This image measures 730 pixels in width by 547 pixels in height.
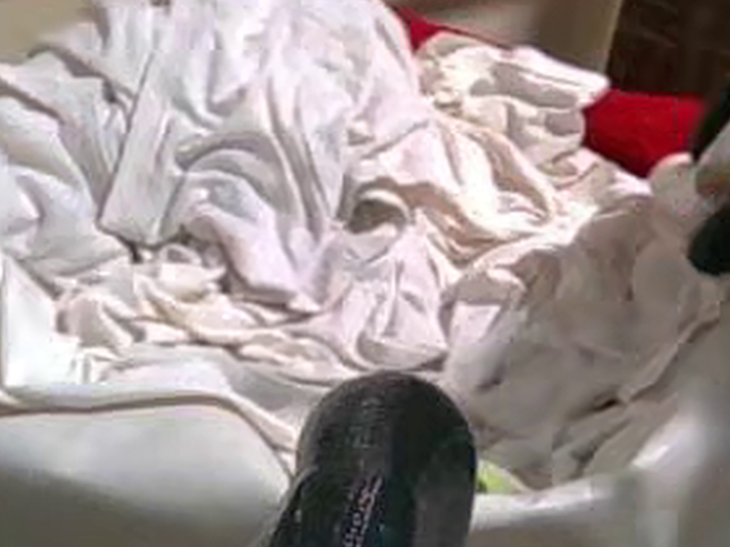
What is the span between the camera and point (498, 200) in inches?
19.21

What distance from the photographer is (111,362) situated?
1.191 feet

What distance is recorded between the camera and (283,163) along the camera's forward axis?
1.429ft

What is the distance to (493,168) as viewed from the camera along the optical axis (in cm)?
50.6

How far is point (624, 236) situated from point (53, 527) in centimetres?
21.8

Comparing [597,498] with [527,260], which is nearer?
[597,498]

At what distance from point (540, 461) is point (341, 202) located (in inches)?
5.74

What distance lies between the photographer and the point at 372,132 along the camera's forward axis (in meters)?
0.471

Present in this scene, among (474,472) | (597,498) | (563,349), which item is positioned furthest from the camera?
(563,349)

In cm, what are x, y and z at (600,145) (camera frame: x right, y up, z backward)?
(12.1, 6.6, -54.0)

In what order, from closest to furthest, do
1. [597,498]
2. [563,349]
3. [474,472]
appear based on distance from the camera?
[474,472] → [597,498] → [563,349]

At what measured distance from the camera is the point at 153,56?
1.388ft

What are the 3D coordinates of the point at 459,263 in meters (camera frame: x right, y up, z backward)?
(0.040, 0.004, -0.452)

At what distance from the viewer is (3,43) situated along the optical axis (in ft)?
1.895

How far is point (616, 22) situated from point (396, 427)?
0.699 meters

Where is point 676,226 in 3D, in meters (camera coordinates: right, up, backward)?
(0.109, 0.017, -0.365)

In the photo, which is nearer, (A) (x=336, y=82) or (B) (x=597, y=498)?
(B) (x=597, y=498)

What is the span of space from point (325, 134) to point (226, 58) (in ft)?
0.160

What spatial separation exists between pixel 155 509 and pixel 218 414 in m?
0.031

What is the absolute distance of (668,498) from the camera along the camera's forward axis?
29.5 cm

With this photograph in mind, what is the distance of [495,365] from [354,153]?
0.380 ft

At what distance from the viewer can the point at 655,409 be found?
33.1cm
